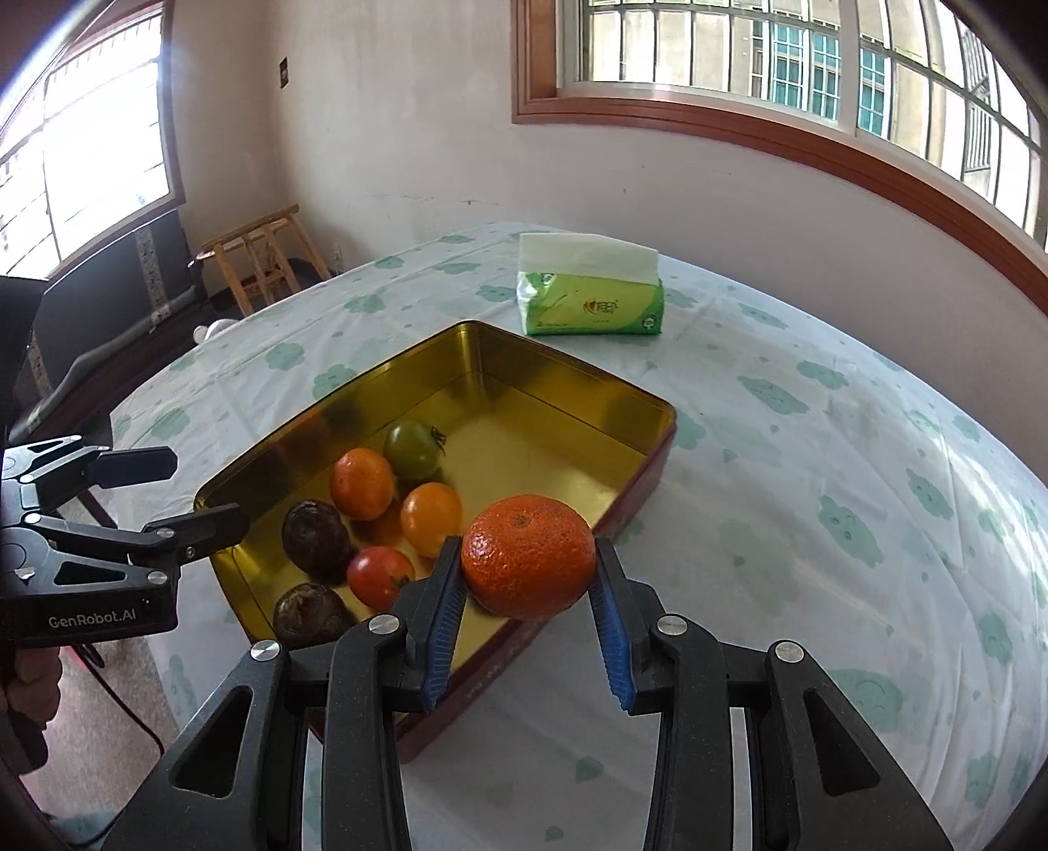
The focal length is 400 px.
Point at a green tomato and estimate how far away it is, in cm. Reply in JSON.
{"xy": [412, 447], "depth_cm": 22.7}
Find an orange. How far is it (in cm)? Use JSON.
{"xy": [529, 554], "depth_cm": 10.0}
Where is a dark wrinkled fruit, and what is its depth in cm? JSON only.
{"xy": [314, 536], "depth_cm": 18.6}
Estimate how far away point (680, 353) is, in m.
0.352
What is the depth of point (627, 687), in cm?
6.7
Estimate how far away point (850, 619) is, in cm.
16.3
